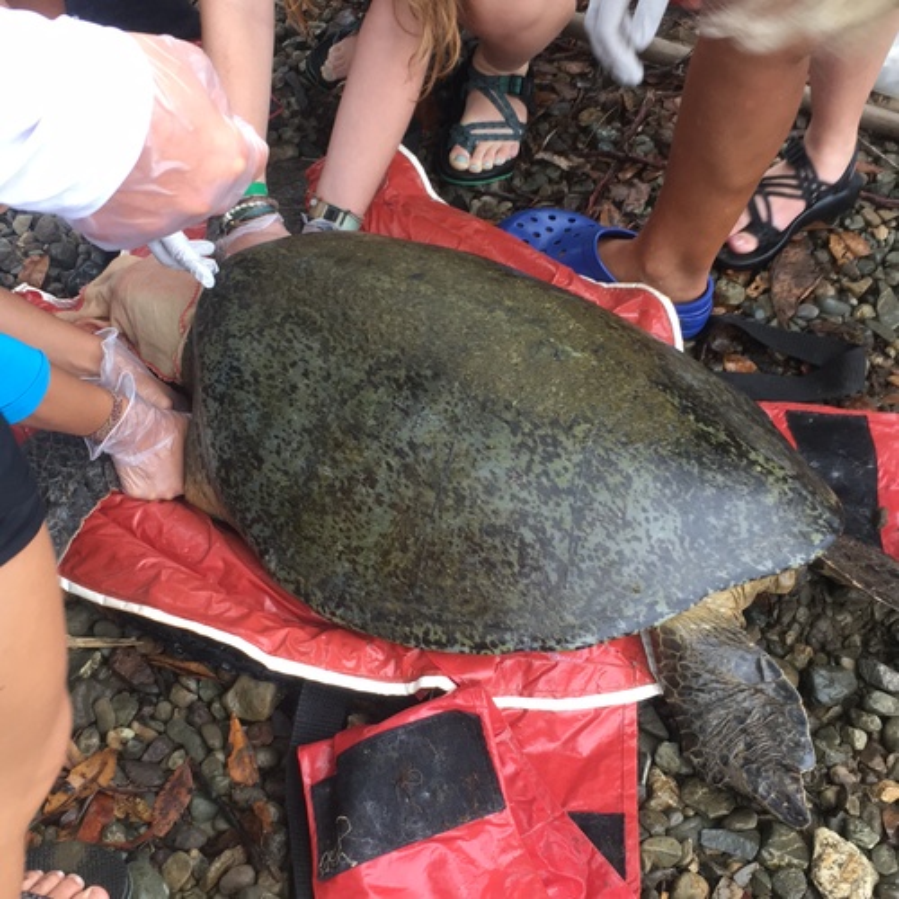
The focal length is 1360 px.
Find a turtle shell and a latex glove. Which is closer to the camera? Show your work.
Turtle shell: at (479, 450), depth ≈ 146.3 cm
Latex glove: at (178, 153), depth ≈ 122.8 cm
Compare the depths: 122.8 < 146.3
Closer: latex glove
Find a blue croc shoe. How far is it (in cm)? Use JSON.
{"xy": [585, 254], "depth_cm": 193.2}
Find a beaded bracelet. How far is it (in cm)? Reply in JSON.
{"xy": [247, 211], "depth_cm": 174.6}
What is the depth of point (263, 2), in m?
1.75
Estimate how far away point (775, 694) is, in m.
1.55
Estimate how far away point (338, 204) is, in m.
1.87
